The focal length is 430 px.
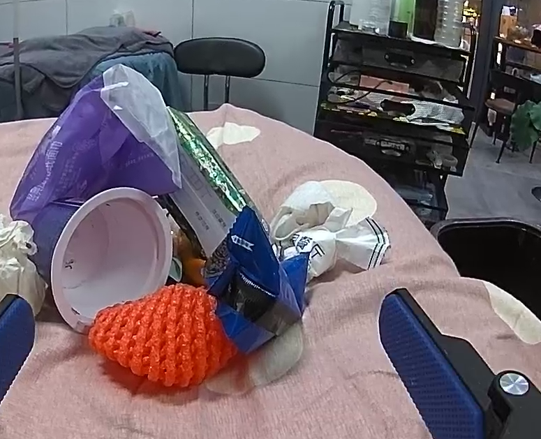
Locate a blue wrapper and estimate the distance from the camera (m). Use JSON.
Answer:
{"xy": [249, 278], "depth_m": 0.198}

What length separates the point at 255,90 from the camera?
1.504 meters

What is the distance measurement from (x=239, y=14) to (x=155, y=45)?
0.335 meters

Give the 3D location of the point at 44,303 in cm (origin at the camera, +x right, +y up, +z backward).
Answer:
(-13.5, -5.5, -23.2)

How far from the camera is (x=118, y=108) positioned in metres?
0.217

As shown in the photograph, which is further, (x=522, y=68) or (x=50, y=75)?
(x=522, y=68)

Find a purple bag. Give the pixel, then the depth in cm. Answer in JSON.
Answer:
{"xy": [95, 153], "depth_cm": 23.3}

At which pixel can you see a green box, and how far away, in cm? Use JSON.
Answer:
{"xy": [207, 174], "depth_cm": 29.5}

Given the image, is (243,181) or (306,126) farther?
(306,126)

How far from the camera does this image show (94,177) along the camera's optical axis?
0.243m

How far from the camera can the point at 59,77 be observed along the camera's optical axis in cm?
90.2

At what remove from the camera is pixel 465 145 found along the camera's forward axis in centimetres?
81.3

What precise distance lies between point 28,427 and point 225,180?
20.7 centimetres

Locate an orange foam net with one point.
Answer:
(165,338)

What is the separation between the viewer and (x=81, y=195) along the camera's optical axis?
0.821 feet

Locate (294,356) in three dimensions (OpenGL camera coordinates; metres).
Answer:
(0.014, -0.073, -0.221)

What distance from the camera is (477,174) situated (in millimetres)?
2862

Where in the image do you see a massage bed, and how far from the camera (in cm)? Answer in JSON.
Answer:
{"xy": [12, 76], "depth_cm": 87.6}

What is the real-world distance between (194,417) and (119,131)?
0.512ft

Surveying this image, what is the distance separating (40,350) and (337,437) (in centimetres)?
15.7

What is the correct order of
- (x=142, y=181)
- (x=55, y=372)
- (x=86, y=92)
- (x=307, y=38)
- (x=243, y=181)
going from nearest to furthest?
(x=55, y=372) < (x=86, y=92) < (x=142, y=181) < (x=243, y=181) < (x=307, y=38)

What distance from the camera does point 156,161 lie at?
0.240 m

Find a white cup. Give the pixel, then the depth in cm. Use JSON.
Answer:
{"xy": [109, 257], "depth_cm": 28.0}
